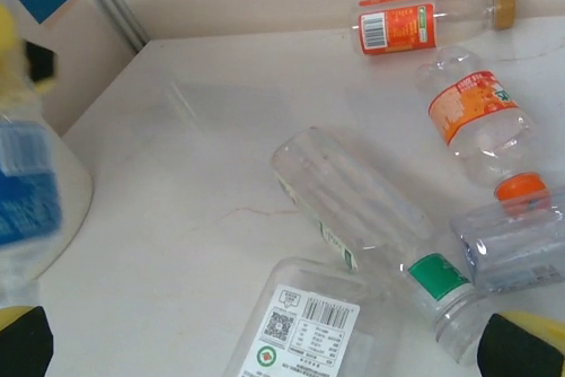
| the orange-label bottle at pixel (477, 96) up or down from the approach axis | Down |
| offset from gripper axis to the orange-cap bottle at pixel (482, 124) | Right: 6.4in and down: 1.7in |
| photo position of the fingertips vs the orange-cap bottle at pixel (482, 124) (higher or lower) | Lower |
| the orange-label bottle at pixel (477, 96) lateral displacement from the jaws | Right: 6.5in |
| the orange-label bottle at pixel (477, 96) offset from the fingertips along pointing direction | 10.3in |
